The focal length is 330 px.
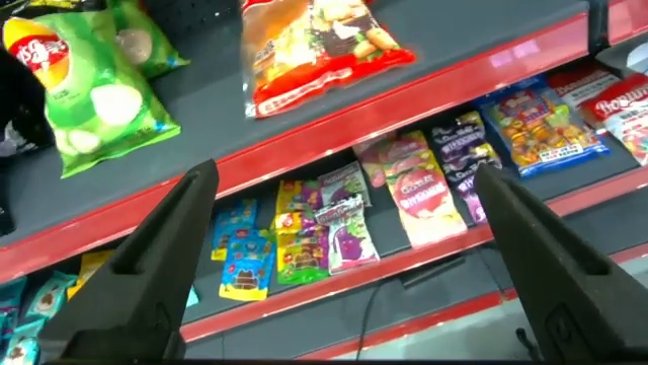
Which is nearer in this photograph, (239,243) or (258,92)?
(258,92)

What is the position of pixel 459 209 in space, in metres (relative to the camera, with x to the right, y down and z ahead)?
(0.270, 0.038, 0.667)

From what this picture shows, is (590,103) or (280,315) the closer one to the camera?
(590,103)

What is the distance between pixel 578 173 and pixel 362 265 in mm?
447

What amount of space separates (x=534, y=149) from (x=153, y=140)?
0.669m

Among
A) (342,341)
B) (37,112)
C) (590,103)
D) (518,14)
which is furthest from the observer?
(342,341)

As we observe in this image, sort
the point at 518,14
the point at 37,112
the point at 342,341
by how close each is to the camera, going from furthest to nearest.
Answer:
the point at 342,341, the point at 37,112, the point at 518,14

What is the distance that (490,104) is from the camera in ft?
2.418

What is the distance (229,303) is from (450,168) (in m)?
0.554

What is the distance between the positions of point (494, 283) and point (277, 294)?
0.625 metres

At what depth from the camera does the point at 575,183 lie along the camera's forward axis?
2.074 ft

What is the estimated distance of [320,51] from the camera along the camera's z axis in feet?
1.085

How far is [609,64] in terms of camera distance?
0.718m

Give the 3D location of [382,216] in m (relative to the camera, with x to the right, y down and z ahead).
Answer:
(0.125, 0.056, 0.714)

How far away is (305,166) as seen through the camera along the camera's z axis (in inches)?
32.62

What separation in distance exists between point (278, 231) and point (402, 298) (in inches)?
18.21

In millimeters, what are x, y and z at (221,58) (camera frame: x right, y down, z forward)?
(-141, -183, 465)

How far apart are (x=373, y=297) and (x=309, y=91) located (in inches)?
31.39

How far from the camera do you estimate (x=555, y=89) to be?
2.431 ft

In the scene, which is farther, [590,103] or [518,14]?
[590,103]

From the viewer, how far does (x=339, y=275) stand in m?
0.672

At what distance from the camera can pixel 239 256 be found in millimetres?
732

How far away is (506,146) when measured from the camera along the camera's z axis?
67.9 centimetres
